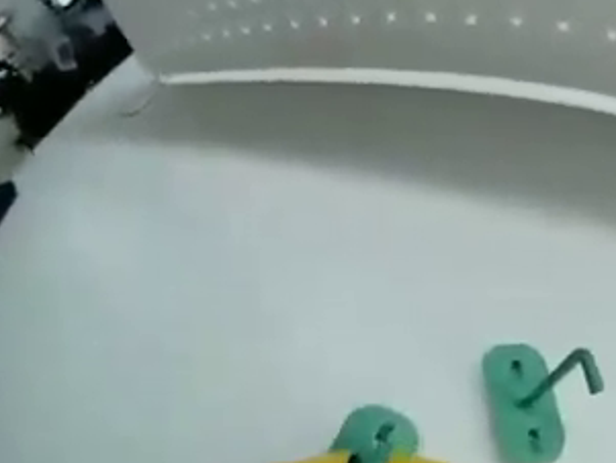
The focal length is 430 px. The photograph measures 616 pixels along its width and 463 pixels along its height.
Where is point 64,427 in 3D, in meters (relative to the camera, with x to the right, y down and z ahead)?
(-0.141, 0.106, 0.198)

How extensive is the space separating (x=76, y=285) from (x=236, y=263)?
0.137 m

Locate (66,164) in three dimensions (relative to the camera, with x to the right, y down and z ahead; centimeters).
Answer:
(-27.3, -7.6, 43.1)

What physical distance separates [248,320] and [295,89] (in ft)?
0.628

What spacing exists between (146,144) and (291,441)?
296 millimetres

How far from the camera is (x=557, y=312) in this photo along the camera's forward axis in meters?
0.141

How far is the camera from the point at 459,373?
0.143 metres

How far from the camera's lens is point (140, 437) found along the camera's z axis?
0.581 ft

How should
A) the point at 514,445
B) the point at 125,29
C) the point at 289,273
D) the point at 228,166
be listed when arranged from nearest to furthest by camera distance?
the point at 514,445, the point at 289,273, the point at 228,166, the point at 125,29

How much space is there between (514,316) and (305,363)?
85 mm

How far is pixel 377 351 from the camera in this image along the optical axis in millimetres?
162

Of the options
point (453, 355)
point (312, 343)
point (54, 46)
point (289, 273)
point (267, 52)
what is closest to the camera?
point (453, 355)

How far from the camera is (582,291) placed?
14.1cm

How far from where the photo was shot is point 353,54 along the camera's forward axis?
27.5cm

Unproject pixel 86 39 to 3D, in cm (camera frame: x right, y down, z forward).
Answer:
(-159.7, -134.6, 257.1)

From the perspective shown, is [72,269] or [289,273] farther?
[72,269]

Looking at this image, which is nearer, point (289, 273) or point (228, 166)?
point (289, 273)

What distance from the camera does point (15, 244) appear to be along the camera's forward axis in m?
0.368

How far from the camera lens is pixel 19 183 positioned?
0.482m

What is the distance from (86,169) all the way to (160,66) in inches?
5.15

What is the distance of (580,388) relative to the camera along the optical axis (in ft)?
0.396

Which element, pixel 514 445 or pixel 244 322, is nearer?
pixel 514 445

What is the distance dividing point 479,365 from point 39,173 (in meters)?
0.522
